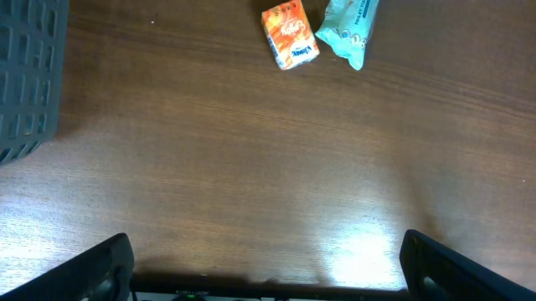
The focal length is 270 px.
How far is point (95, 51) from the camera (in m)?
0.336
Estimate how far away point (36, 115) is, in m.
0.288
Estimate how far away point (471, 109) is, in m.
0.428
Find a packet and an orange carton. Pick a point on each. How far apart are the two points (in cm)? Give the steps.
Packet: at (345, 32), depth ≈ 33.6 cm
Orange carton: at (286, 23), depth ≈ 34.0 cm
Offset across the image ≈ 7.5 cm
Depth offset = 34.0 - 33.6 = 0.4 cm
Straight-line distance = √(offset across the image² + depth offset²) = √(7.5² + 0.4²) = 7.5 cm
